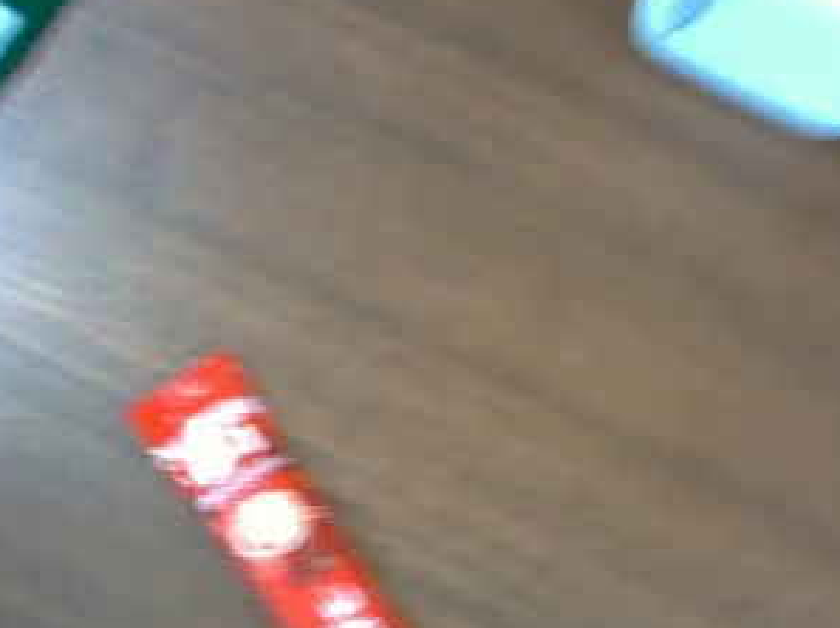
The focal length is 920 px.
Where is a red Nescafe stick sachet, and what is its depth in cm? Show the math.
Position in the image: (202, 420)
Edge pixels: (263, 605), (349, 550)
Size in pixels = √((349 - 263)² + (605 - 550)²) = 102 px
Real size ≈ 2.8 cm
Depth = focal length × real size / size in pixels = 920 × 2.8 / 102 = 25.3 cm
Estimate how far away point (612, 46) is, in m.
0.32
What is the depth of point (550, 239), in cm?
29.5
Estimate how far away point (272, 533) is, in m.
0.26
